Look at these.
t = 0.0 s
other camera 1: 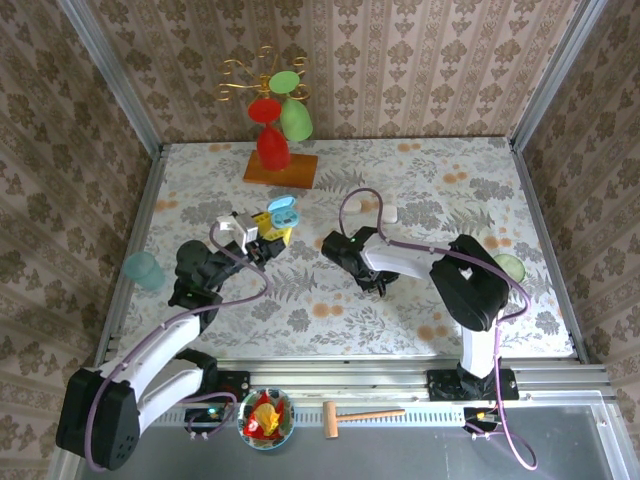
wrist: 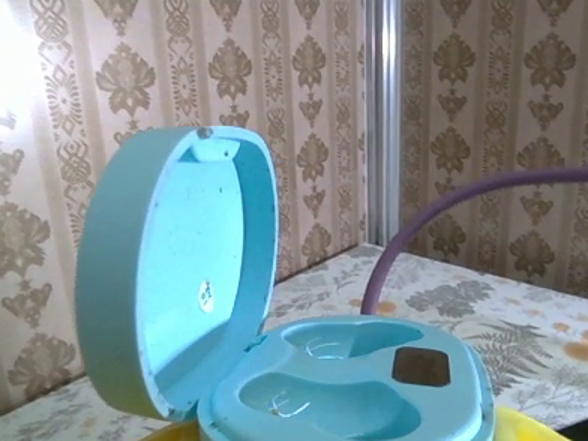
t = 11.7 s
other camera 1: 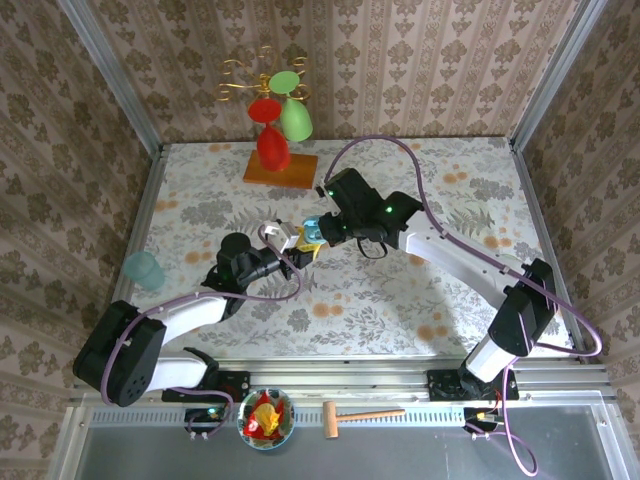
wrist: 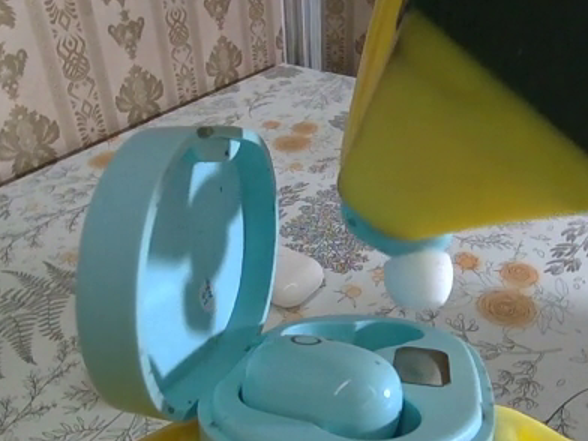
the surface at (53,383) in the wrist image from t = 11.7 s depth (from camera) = 13.7 inches
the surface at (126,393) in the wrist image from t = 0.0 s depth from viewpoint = 2.8 inches
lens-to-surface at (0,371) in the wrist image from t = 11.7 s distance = 14.1 inches
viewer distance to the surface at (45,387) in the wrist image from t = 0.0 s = 24.3 inches
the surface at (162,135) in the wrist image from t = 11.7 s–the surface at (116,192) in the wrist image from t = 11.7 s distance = 0.4 inches
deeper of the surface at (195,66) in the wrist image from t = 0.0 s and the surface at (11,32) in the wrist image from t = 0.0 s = the surface at (195,66) in the wrist image from t = 0.0 s
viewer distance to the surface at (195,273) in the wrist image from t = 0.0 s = 3.9 inches
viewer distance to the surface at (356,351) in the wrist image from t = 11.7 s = 3.0 inches
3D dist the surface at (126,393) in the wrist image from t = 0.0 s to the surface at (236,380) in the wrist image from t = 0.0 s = 0.7 inches
